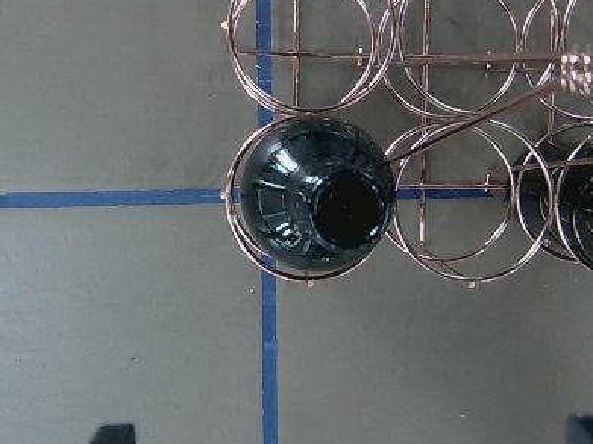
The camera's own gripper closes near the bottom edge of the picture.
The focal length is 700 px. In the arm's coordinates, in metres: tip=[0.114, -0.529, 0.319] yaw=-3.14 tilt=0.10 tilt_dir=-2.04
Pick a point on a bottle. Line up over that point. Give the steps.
Bottle: at (316, 182)
Where the gripper would land: (292, 261)
Offset right in the picture ~ -0.001 m
Offset up in the picture ~ 0.056 m
Picture right, in the arm's axes = (cos(yaw), sin(yaw)) = (cos(-3.14), sin(-3.14)) = (-1.000, -0.002)
Picture up, in the arm's axes = (-sin(yaw), cos(yaw)) = (0.002, -1.000)
Move = offset right * picture right + offset up * picture up = -0.001 * (-1.000, -0.002) + 0.056 * (0.002, -1.000) = (0.001, -0.056) m
Target = tip + move = (0.114, -0.529) + (0.001, -0.056) = (0.115, -0.585) m
Length of the move = sqrt(0.001**2 + (-0.056)**2) = 0.056 m
Lined up before moving (within 0.02 m)? 0.056 >= 0.02, so no
